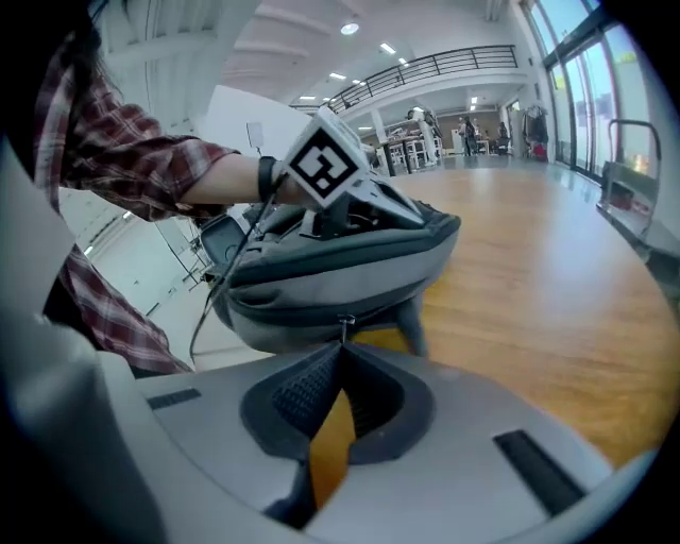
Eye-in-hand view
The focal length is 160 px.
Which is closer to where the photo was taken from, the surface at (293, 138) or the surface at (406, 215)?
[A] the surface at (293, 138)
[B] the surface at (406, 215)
[B]
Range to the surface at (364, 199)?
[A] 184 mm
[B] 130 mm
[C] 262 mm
[A]
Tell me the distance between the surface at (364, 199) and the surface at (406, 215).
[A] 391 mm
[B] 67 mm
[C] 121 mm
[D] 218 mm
[B]
